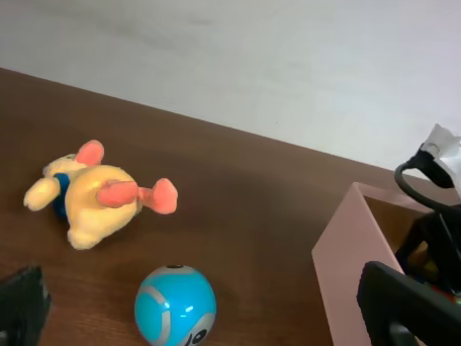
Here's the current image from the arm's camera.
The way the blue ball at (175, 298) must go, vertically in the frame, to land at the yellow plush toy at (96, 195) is up.
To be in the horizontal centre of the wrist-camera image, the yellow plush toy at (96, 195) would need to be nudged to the right.
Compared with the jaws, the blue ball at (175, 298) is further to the left in the image.
